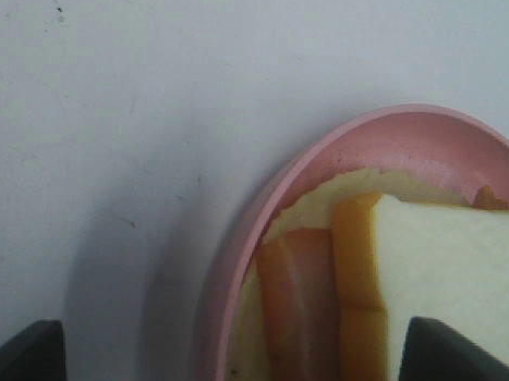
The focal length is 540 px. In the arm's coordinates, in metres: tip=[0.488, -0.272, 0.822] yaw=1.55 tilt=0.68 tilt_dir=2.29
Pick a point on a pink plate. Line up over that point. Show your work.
Pink plate: pixel (441, 145)
Spot straight below the gripper: (123, 325)
Offset right in the picture ≈ 0.130 m
Offset up in the picture ≈ 0.070 m
Picture right, in the arm's axes = (cos(yaw), sin(yaw)) = (cos(1.55), sin(1.55)) = (0.021, 1.000)
Picture up, in the arm's axes = (-sin(yaw), cos(yaw)) = (-1.000, 0.021)
Move = offset right × picture right + offset up × picture up = 0.130 × (0.021, 1.000) + 0.070 × (-1.000, 0.021) = (-0.067, 0.131) m
New position = tip + move = (0.488, -0.272) + (-0.067, 0.131) = (0.421, -0.141) m
Distance to move = √((-0.067)² + 0.131²) = 0.147 m
Lined up already (within 0.02 m)? 0.147 ≥ 0.02, so no
